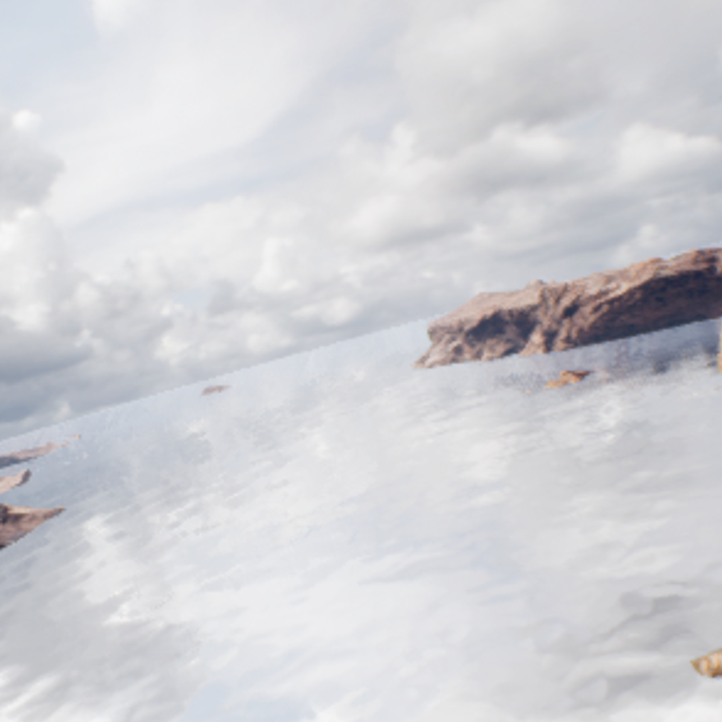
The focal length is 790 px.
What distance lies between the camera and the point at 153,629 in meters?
74.0

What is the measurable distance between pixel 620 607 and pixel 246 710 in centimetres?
2745

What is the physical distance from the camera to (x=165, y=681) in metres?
61.5

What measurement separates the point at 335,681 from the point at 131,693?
18102mm

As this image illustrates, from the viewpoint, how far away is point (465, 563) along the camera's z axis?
2895 inches

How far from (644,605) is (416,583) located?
65.7ft

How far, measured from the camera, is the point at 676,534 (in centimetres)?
6976

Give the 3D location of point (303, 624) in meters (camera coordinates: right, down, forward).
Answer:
(-5.37, 23.48, 67.23)

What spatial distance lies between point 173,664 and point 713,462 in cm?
5763

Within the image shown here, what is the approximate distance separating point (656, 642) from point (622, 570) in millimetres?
12201

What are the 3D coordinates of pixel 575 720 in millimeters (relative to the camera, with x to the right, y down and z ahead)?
(11688, 20549, 45374)

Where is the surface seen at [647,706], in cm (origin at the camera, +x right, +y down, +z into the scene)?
(1542, 1951, 4560)

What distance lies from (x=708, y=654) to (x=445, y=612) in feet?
65.2

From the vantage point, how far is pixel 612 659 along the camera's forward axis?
51.5 meters

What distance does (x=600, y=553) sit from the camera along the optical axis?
69.0 m

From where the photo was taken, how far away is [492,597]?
6465 centimetres

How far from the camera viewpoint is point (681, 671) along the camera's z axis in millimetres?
48572

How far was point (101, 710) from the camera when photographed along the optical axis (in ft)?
191
